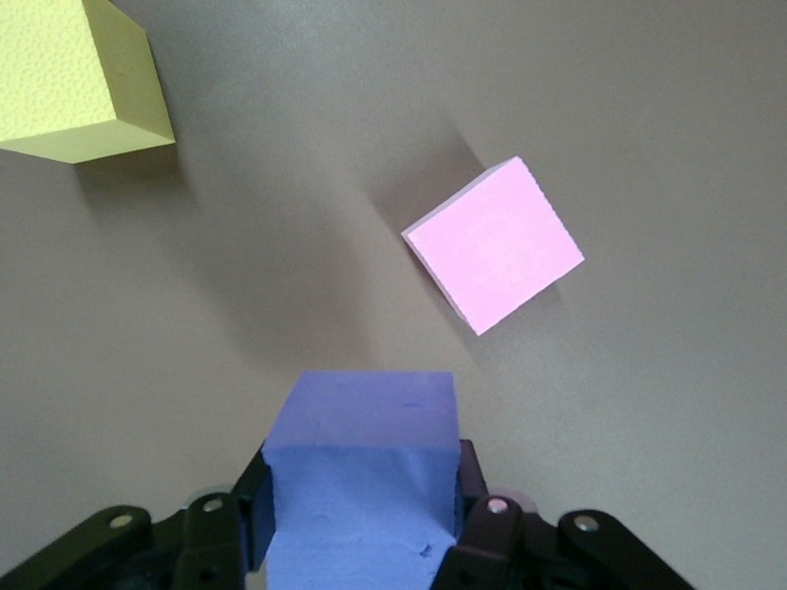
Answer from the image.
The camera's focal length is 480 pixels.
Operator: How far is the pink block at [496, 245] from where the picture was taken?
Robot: Approximately 22.4 centimetres
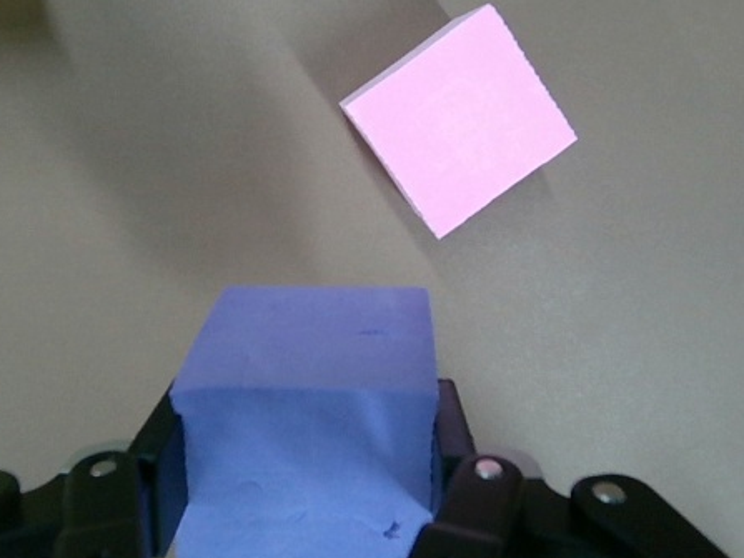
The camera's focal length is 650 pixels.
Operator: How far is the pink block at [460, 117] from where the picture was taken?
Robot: Approximately 23.1 centimetres
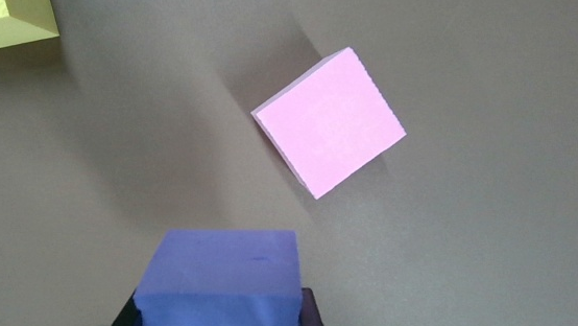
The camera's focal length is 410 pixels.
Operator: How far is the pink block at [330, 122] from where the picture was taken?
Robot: Approximately 22.4 centimetres
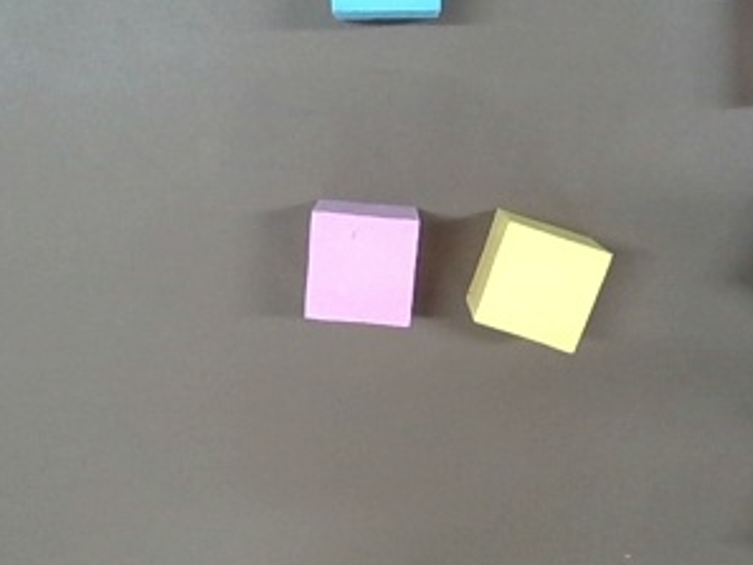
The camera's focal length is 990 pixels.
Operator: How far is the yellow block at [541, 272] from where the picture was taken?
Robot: Approximately 54.9 centimetres
